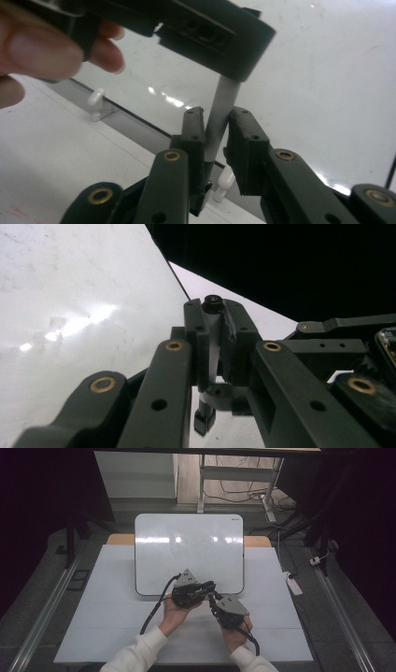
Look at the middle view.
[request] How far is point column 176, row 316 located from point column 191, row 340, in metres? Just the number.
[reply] 0.167
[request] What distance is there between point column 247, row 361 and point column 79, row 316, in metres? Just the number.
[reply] 0.151
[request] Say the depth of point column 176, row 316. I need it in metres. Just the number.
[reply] 0.250
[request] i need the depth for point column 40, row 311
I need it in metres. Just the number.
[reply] 0.155
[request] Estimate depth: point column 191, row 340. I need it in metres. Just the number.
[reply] 0.086
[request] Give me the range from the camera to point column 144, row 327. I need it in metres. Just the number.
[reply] 0.214
